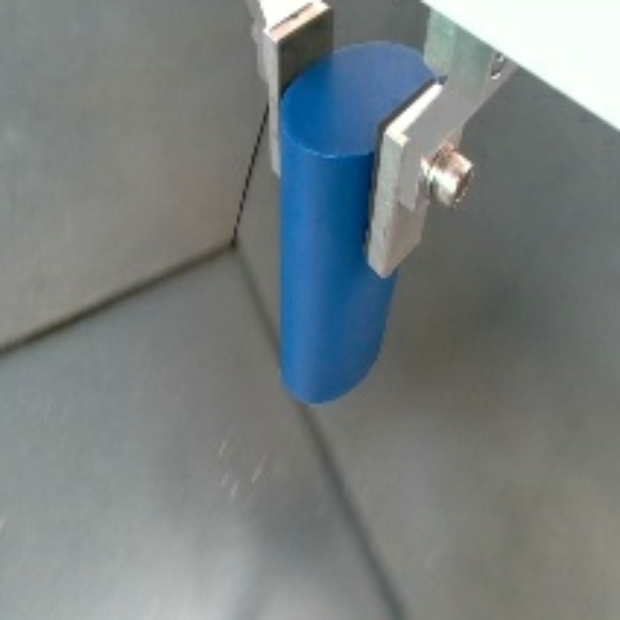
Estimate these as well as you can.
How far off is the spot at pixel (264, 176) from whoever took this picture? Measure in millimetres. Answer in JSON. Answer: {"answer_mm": 333}
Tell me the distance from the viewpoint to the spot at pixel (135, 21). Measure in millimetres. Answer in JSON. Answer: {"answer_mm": 305}
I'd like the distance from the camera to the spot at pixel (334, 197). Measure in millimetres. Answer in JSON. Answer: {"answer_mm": 126}
